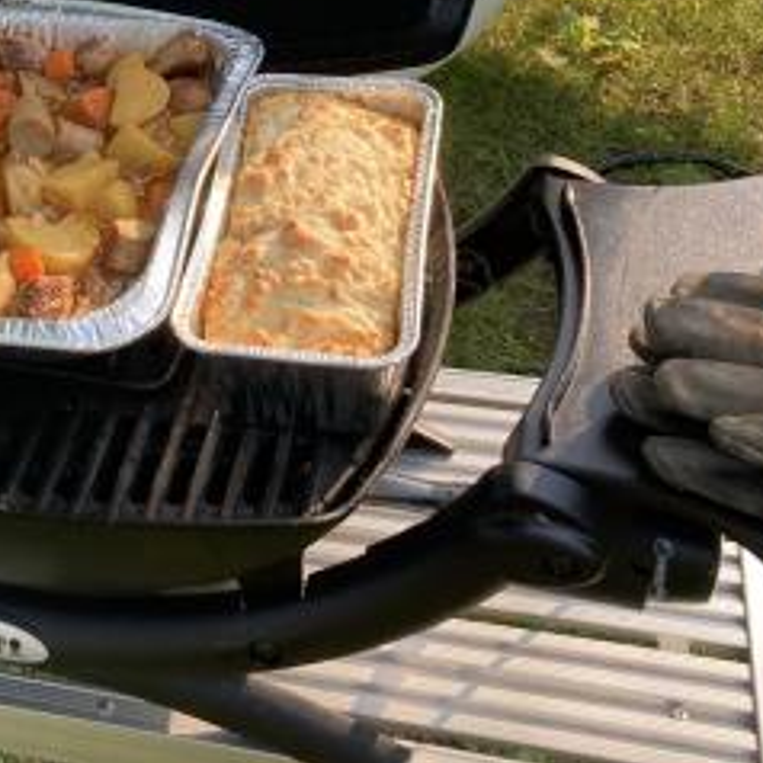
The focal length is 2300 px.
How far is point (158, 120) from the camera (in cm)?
123.9
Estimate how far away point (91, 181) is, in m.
1.198
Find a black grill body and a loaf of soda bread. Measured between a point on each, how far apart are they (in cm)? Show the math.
Black grill body: pixel (4, 447), depth ≈ 112.5 cm
Loaf of soda bread: pixel (315, 229), depth ≈ 115.6 cm
Gap across the image ≈ 18.6 cm
Depth gap = 115.6 − 112.5 = 3.1 cm
Distance = √(gap across the image² + depth gap²) = √(18.6² + 3.1²) = 18.9 cm
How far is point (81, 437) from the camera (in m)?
1.129
